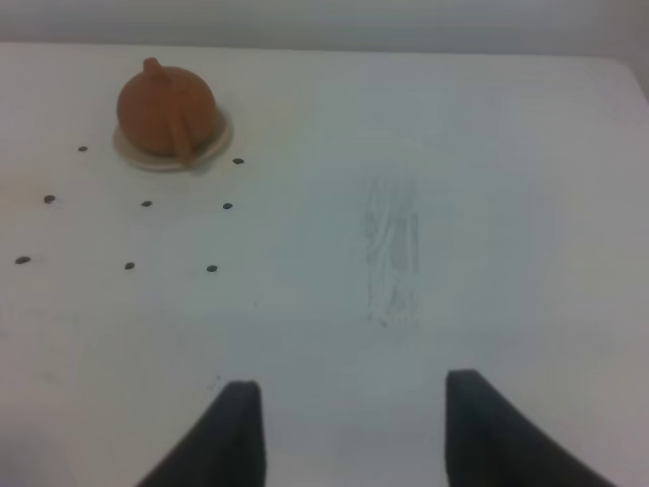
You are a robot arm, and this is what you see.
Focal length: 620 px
Prompt: So how far is the teapot at (164, 107) from the spot at (267, 133)?
Response: 0.098m

Prompt: Find the depth of the teapot at (164, 107).
Response: 0.535m

Prompt: From the viewpoint of this shot, is the spot at (588, 117) under 0.3m away?
Response: no

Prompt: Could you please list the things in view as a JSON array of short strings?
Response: ["rounded brown object with a handle", "round beige base", "white surface with small dark spots", "two dark gripper fingers"]

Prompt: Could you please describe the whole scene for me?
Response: A pale, mostly empty surface fills the view, with a rounded brown object that has a handle sitting on a beige disc near the upper left. Several small dark spots dot the surface below and around it, and there are faint grey scuffs near the middle. Two dark gripper fingers reach in from the bottom edge.

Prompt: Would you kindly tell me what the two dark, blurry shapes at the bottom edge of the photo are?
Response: The gripper's fingers

Prompt: Tell me how far into the scene the spot at (260, 130) sits, measured from the camera.
Response: 0.589m

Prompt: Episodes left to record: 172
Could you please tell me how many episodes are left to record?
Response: 172 episodes

